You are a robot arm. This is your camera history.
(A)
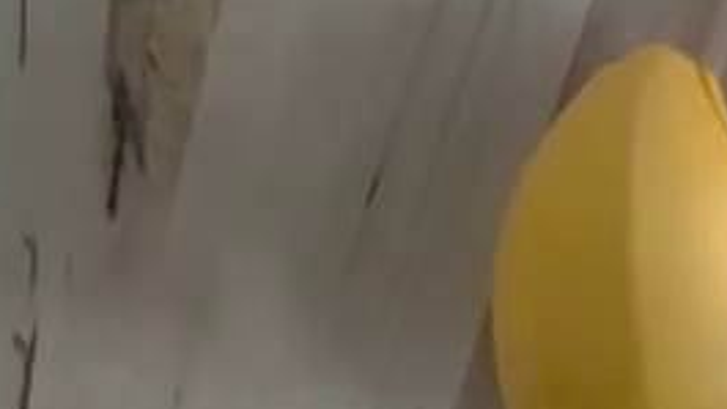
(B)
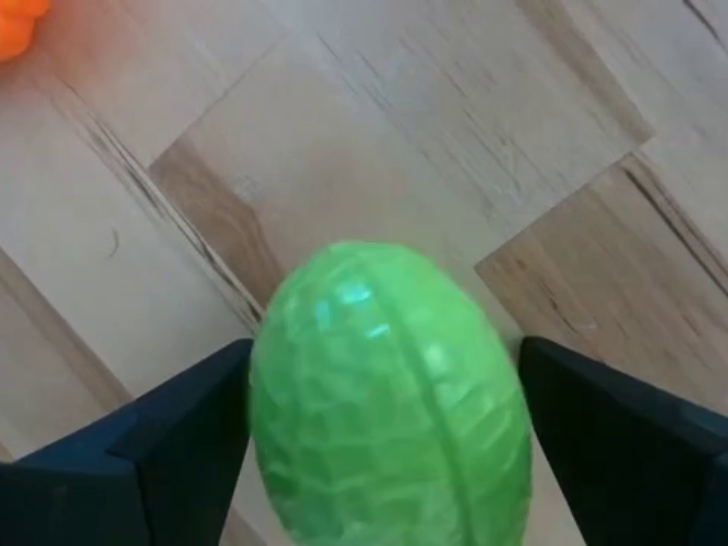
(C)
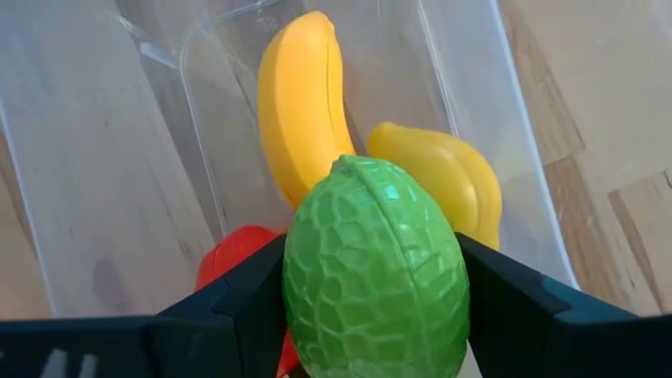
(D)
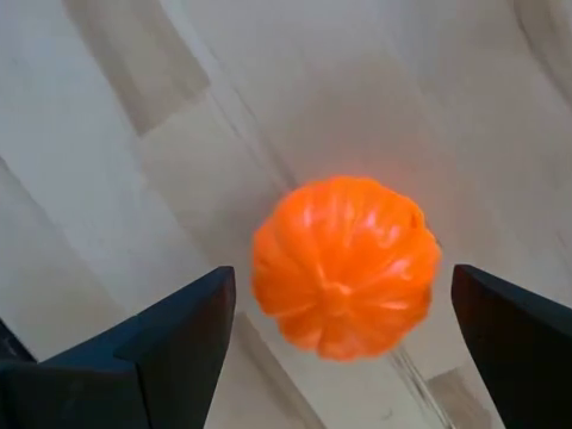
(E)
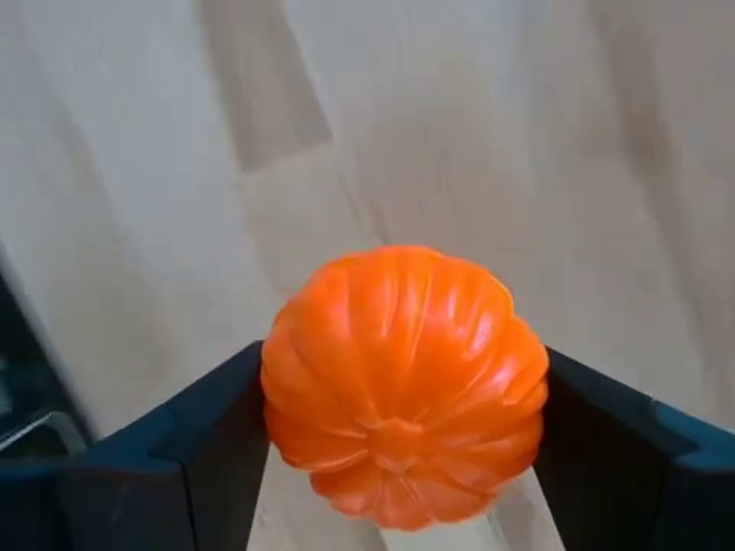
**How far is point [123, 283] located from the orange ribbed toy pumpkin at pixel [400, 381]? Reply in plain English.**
The distance of point [123, 283] from the orange ribbed toy pumpkin at pixel [400, 381] is about 146 millimetres.

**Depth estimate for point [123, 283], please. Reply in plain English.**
The depth at point [123, 283] is 184 millimetres.

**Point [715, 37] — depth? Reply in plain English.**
In this image, the depth of point [715, 37] is roughly 146 millimetres.

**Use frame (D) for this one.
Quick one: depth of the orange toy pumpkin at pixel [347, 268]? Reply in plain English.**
The orange toy pumpkin at pixel [347, 268] lies at roughly 93 millimetres from the camera.

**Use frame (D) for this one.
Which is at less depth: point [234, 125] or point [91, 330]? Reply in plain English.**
Weighing point [234, 125] against point [91, 330] for camera distance, the nearer is point [234, 125].

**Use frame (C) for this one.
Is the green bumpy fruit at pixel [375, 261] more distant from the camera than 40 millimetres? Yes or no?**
yes

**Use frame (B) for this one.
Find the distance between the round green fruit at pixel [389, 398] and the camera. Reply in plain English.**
The round green fruit at pixel [389, 398] sits 79 millimetres from the camera.

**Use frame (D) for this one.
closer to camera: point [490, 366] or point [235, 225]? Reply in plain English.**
Point [490, 366] and point [235, 225] differ in depth, and the closer of them is point [490, 366].

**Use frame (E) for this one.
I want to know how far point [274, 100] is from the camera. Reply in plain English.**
The z-distance from the camera to point [274, 100] is 163 millimetres.

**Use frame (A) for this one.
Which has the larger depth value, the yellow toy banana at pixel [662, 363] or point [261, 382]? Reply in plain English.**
Measured from the camera, the farther of the yellow toy banana at pixel [662, 363] and point [261, 382] is point [261, 382].

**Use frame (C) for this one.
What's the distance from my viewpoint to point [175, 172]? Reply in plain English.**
Measured from the camera, point [175, 172] is 168 millimetres away.

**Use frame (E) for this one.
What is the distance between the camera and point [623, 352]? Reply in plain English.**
The photo places point [623, 352] at a depth of 169 millimetres.

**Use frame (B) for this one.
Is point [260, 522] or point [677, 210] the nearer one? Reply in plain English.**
Between point [260, 522] and point [677, 210], the one closer to the camera is point [677, 210].

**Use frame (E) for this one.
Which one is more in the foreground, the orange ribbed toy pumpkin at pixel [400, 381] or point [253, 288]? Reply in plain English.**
In the depth comparison of the orange ribbed toy pumpkin at pixel [400, 381] and point [253, 288], the closer one is the orange ribbed toy pumpkin at pixel [400, 381].

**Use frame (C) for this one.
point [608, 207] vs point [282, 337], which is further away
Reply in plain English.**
For point [608, 207] versus point [282, 337], the deeper object is point [608, 207].

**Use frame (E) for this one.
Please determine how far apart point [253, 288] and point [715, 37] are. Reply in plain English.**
The distance from point [253, 288] to point [715, 37] is 164 millimetres.

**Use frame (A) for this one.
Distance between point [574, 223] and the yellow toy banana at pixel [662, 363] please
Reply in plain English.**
As the crow flies, point [574, 223] to the yellow toy banana at pixel [662, 363] is 19 millimetres.

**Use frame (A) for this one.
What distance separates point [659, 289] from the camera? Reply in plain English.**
The depth at point [659, 289] is 95 millimetres.

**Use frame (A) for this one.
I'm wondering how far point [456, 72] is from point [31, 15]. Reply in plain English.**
The distance separating point [31, 15] and point [456, 72] is roughly 51 millimetres.

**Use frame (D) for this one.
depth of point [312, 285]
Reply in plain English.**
The z-distance from the camera to point [312, 285] is 94 millimetres.

